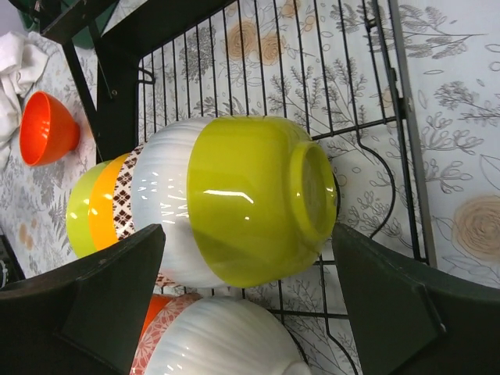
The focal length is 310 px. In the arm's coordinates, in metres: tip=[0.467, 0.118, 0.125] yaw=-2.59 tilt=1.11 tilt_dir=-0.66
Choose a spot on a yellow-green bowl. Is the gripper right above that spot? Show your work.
Yellow-green bowl: at (262, 212)
Where the gripper would land: (249, 230)
Offset right in the image ~ 0.007 m
Offset up in the image ~ 0.009 m
Image right, in the arm's axes = (cos(yaw), sin(yaw)) = (cos(-2.59), sin(-2.59)) = (-0.852, -0.524)
Image up, in the arm's axes = (-sin(yaw), cos(yaw)) = (0.524, -0.852)
Move = offset right * image right + offset up * image up = 0.007 * (-0.852, -0.524) + 0.009 * (0.524, -0.852) = (-0.001, -0.011) m
New position = tip + move = (0.467, 0.118) + (-0.001, -0.011) = (0.466, 0.107) m
Length of the move = sqrt((-0.001)**2 + (-0.011)**2) = 0.011 m
Lined up (within 0.02 m)? 0.011 < 0.02, so yes
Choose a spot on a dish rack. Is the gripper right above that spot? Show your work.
Dish rack: at (176, 62)
Where the gripper would land: (249, 230)
Offset right in the image ~ -0.178 m
Offset up in the image ~ 0.192 m
Image right, in the arm's axes = (cos(yaw), sin(yaw)) = (cos(-2.59), sin(-2.59)) = (-0.852, -0.524)
Image up, in the arm's axes = (-sin(yaw), cos(yaw)) = (0.524, -0.852)
Move = offset right * image right + offset up * image up = -0.178 * (-0.852, -0.524) + 0.192 * (0.524, -0.852) = (0.252, -0.070) m
New position = tip + move = (0.467, 0.118) + (0.252, -0.070) = (0.719, 0.048) m
Length of the move = sqrt(0.252**2 + (-0.070)**2) = 0.262 m
Lined up (within 0.02 m)? 0.262 >= 0.02, so no
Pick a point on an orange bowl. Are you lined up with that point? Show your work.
Orange bowl: at (49, 134)
Where the gripper would land: (249, 230)
Offset right in the image ~ -0.376 m
Offset up in the image ~ 0.127 m
Image right, in the arm's axes = (cos(yaw), sin(yaw)) = (cos(-2.59), sin(-2.59)) = (-0.852, -0.524)
Image up, in the arm's axes = (-sin(yaw), cos(yaw)) = (0.524, -0.852)
Move = offset right * image right + offset up * image up = -0.376 * (-0.852, -0.524) + 0.127 * (0.524, -0.852) = (0.387, 0.089) m
New position = tip + move = (0.467, 0.118) + (0.387, 0.089) = (0.854, 0.207) m
Length of the move = sqrt(0.387**2 + 0.089**2) = 0.397 m
Lined up (within 0.02 m)? 0.397 >= 0.02, so no
